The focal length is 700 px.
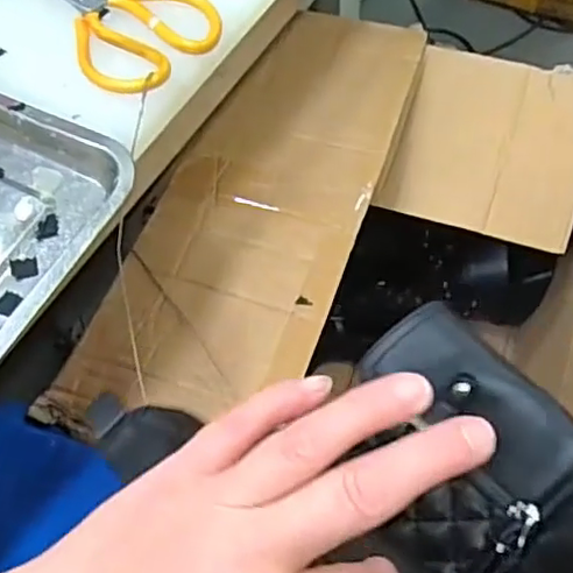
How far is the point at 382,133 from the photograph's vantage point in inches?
25.66

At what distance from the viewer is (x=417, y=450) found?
206 mm

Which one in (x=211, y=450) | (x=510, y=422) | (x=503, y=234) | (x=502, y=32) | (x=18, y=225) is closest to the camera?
(x=211, y=450)

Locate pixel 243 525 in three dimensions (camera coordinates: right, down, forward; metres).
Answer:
(-0.012, 0.067, 0.197)

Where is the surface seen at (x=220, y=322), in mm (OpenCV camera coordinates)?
(-52, 28, 555)

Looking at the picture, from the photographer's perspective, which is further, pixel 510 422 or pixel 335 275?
pixel 335 275

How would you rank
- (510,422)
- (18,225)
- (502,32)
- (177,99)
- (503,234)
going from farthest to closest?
(502,32) > (503,234) > (177,99) > (18,225) > (510,422)

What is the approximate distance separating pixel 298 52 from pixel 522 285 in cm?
35.5

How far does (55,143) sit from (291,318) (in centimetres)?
22.0

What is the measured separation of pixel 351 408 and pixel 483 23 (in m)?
1.69

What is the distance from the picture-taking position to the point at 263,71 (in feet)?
2.28

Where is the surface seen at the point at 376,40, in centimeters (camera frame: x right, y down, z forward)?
(8.9, -24.3, 70.0)

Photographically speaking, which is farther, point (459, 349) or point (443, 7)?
point (443, 7)

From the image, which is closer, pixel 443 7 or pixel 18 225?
pixel 18 225

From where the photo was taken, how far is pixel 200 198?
622mm

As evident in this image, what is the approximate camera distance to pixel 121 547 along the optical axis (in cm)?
20.0

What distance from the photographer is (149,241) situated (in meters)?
0.61

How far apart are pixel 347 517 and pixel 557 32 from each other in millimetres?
1696

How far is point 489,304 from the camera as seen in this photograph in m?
0.81

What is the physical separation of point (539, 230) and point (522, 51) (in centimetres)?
118.4

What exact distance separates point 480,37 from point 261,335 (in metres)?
1.39

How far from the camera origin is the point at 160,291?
0.57 meters

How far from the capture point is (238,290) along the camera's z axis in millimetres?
571
